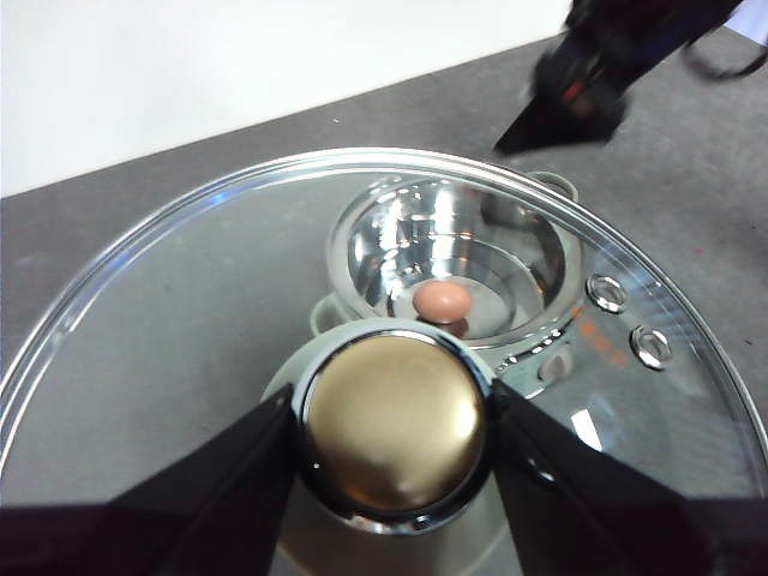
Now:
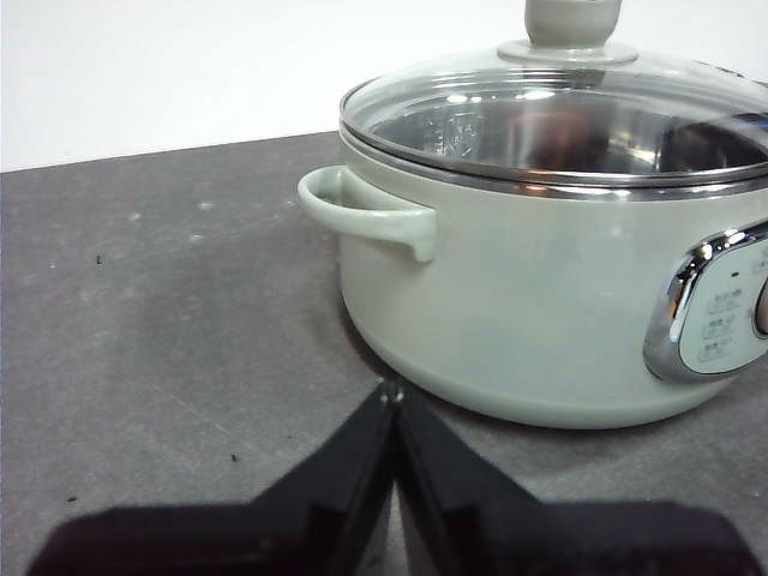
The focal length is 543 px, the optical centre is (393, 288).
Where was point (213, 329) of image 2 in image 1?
[261, 350]
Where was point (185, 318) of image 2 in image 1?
[242, 342]
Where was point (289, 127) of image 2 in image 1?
[272, 114]
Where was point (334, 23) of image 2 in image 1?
[302, 26]
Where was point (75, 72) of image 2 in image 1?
[93, 103]
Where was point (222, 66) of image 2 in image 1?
[212, 77]
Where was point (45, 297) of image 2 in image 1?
[146, 328]
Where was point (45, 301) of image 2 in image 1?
[148, 332]
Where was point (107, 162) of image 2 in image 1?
[132, 170]
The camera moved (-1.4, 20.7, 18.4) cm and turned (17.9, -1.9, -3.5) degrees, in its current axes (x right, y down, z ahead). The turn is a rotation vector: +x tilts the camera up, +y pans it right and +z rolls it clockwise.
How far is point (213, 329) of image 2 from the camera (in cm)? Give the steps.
Same point in image 1: (261, 350)
Lens distortion: small
Without the rotation = (261, 350) rotated by (-17.9, 1.9, 3.5) degrees = (260, 524)
Parallax in y = 524 - 329 = 195 px
Pixels from centre = 524 - 288 = 236 px
Depth = (focal length * move down - pixels from centre * move ahead) / parallax = (543 * 20.7 - 236 * 18.4) / 195 = (11240.1 - 4342.4) / 195 = 6897.7 / 195 = 35.4 cm
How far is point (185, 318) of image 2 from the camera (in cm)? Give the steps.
Same point in image 1: (242, 342)
Lens distortion: small
Without the rotation = (242, 342) rotated by (-17.9, 1.9, 3.5) degrees = (241, 514)
Parallax in y = 514 - 318 = 196 px
Pixels from centre = 514 - 288 = 226 px
Depth = (focal length * move down - pixels from centre * move ahead) / parallax = (543 * 20.7 - 226 * 18.4) / 196 = (11240.1 - 4158.4) / 196 = 7081.7 / 196 = 36.1 cm
